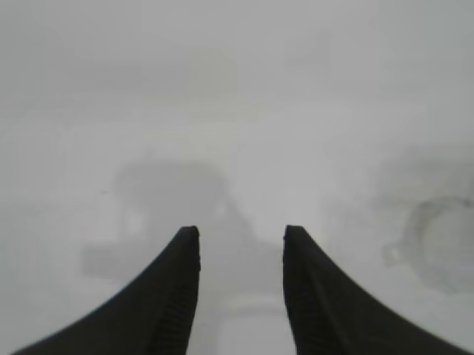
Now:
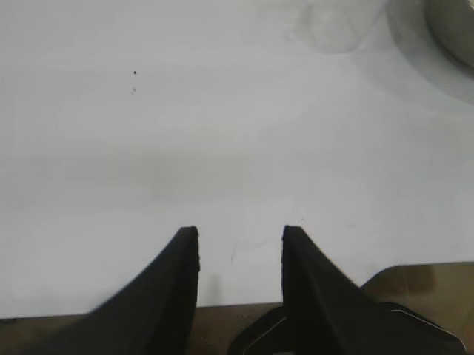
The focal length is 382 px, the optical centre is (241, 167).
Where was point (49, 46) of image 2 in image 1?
[78, 261]
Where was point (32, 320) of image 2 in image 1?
out of view
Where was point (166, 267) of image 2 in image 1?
on the gripper
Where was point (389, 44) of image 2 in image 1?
out of view
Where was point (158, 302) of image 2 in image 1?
on the gripper
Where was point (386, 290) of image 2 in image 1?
out of view
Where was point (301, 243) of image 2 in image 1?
on the gripper
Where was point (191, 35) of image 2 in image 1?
[259, 251]
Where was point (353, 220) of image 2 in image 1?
out of view
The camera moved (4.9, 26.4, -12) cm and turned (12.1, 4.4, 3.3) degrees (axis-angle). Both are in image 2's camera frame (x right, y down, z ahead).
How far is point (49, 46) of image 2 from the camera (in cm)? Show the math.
Match in image 1: (78, 261)
Lens distortion: small
Corrected for the turn = (78, 261) rotated by (-12.1, -4.4, -3.3) degrees = (35, 370)
Parallax in y = 370 - 46 = 324 px
Pixels from centre = 370 - 167 = 203 px
Depth = (focal length * move down - pixels from centre * move ahead) / parallax = (382 * 26.4 - 203 * (-12)) / 324 = (10084.8 - (-2436)) / 324 = 12520.8 / 324 = 38.6 cm
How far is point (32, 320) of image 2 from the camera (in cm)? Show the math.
Match in image 1: out of view, so can't triangulate
Depth by eye ~ 30.8 cm
